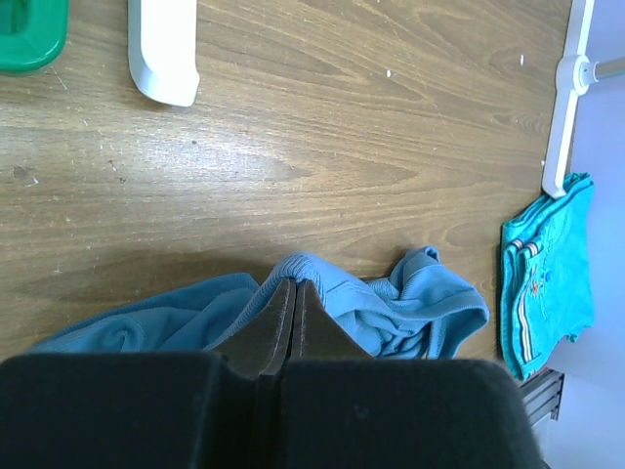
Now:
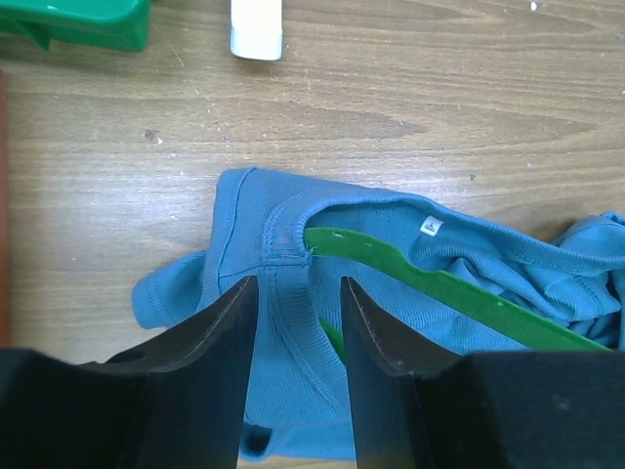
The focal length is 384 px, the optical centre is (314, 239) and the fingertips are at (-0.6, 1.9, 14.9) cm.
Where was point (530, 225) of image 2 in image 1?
[376, 251]
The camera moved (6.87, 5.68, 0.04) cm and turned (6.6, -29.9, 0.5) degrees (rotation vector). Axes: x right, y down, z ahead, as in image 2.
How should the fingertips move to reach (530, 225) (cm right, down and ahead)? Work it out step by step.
In image 1: (376, 251)
Lens distortion: small
Without the rotation = (376, 251) rotated by (-6.6, 29.9, -0.5) degrees = (629, 305)
Shift in x = 629 − 530 = 99 px
Pixels from centre = 629 − 314 = 315 px
Depth = (focal length × move right − pixels from centre × move ahead) / shift = (384 × 6.87 − 315 × 0.04) / 99 = (2638.08 − 12.6) / 99 = 2625.48 / 99 = 26.5 cm
Right of the camera = (x − centre x) × depth / focal length = (530 − 314) × 26.5 / 384 = 14.9 cm
Down from the camera = (y − centre y) × depth / focal length = (225 − 239) × 26.5 / 384 = -1.0 cm
From the fingertips = (right, down, depth) − fingertips = (14.9, -1.0, 26.5) − (-0.6, 1.9, 14.9) = (15.5, -2.9, 11.6) cm
Between the fingers? no
